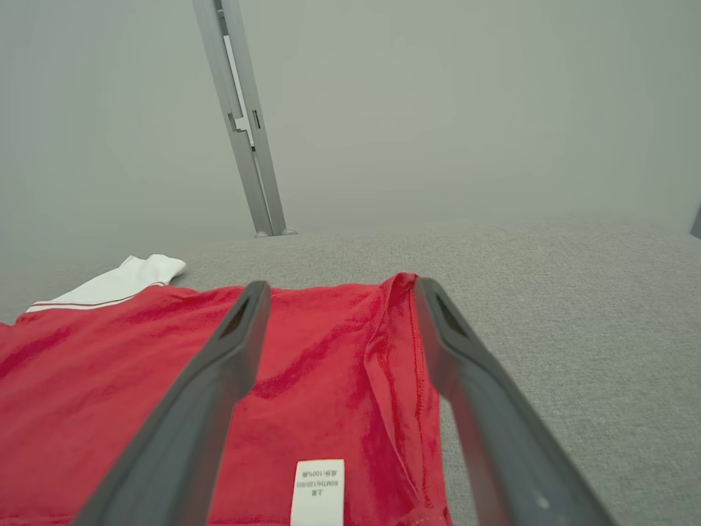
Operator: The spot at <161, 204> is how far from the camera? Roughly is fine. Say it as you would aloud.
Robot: Eighty centimetres.
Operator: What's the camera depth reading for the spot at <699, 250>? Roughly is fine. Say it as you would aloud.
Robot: Thirty-six centimetres.
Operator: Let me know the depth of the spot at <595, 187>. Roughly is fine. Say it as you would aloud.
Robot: Seventy-eight centimetres.
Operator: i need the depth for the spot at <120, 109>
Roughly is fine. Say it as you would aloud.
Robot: Seventy centimetres.
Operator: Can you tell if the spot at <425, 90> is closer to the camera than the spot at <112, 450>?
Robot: No.
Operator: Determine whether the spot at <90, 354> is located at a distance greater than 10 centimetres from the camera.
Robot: Yes.
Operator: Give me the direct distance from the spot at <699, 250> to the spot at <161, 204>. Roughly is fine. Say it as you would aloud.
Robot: Ninety centimetres.
